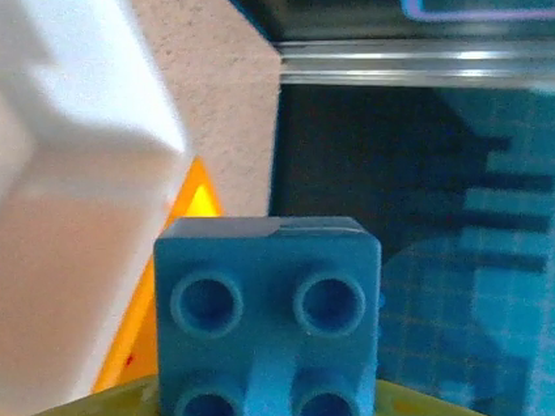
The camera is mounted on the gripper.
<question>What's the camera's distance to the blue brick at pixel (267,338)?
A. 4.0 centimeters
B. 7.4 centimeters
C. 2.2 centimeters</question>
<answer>B. 7.4 centimeters</answer>
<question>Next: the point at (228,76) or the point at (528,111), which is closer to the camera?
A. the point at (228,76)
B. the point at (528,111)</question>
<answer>A. the point at (228,76)</answer>
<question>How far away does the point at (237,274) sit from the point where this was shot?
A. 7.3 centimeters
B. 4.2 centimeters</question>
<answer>A. 7.3 centimeters</answer>
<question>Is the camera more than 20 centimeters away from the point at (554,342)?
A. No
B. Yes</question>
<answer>B. Yes</answer>
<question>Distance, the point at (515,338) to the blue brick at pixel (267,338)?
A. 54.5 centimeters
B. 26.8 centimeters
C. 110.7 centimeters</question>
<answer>A. 54.5 centimeters</answer>
